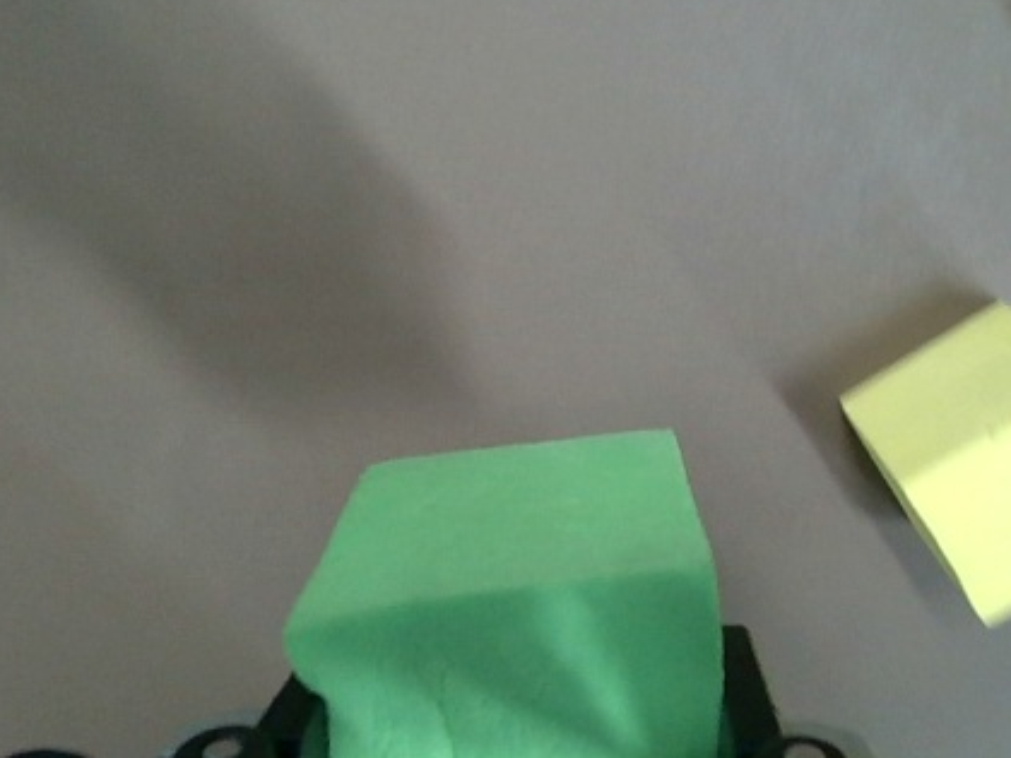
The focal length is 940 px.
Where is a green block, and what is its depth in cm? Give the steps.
Pixel: (506, 636)
Opposite edges: (327, 705), (720, 663)
Span in pixels = √((720 - 327)² + (705 - 663)²) = 395 px
Physical span ≈ 5.3 cm
Distance = focal length · physical span / span in pixels = 940 · 5.3 / 395 = 12.6 cm
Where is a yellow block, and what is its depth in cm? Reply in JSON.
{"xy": [992, 431], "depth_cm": 26.4}
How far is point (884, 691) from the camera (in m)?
0.363
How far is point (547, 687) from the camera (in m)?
0.124
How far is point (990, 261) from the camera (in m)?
0.305
